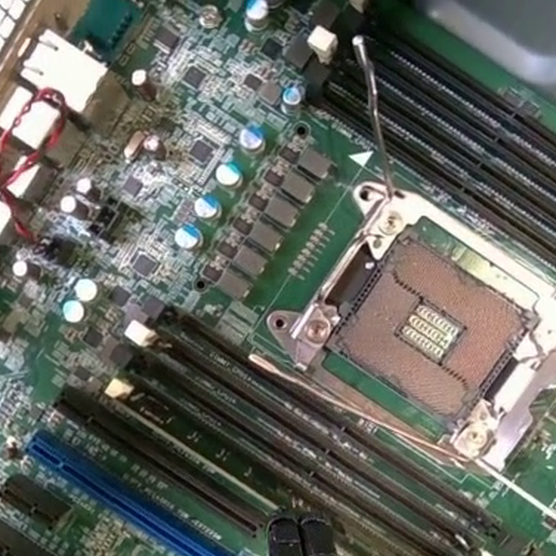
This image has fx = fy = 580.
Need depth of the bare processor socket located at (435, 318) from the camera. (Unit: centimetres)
21.2 centimetres

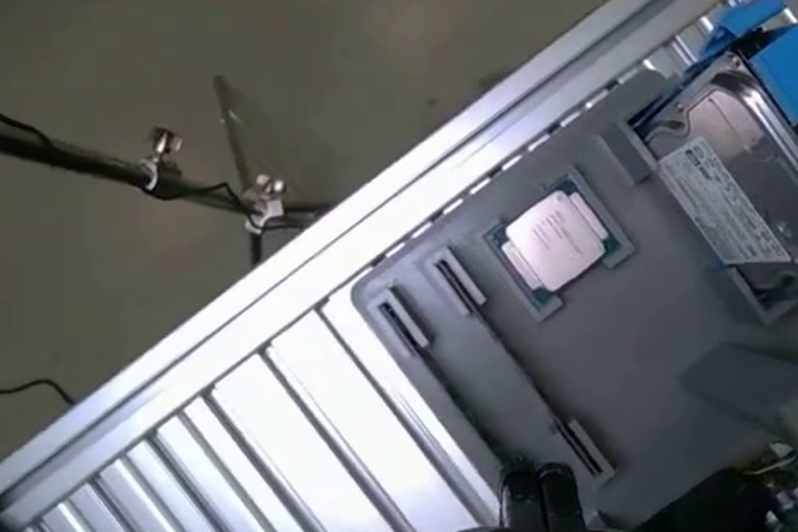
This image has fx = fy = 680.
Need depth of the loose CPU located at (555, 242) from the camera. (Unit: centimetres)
34.8 centimetres

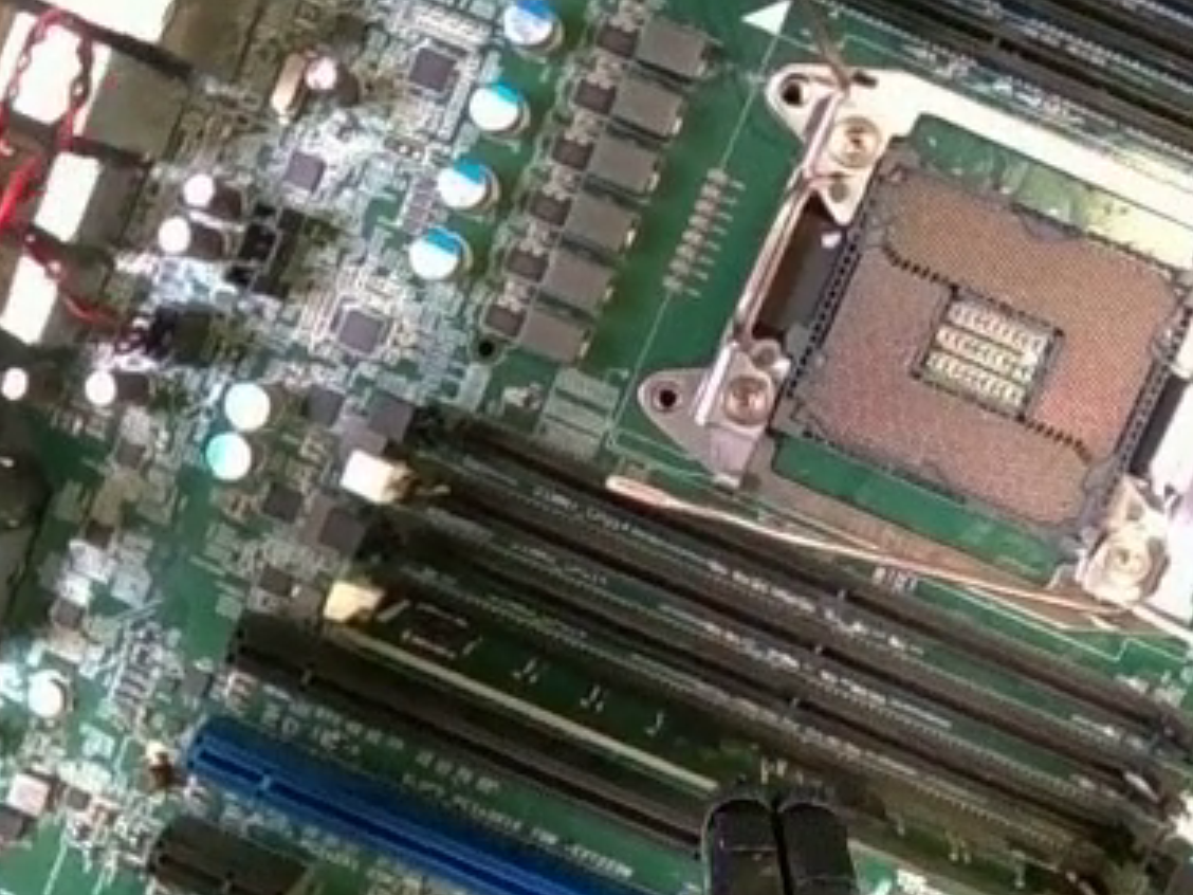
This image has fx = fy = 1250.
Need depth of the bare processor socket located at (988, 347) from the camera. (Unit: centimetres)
21.2 centimetres

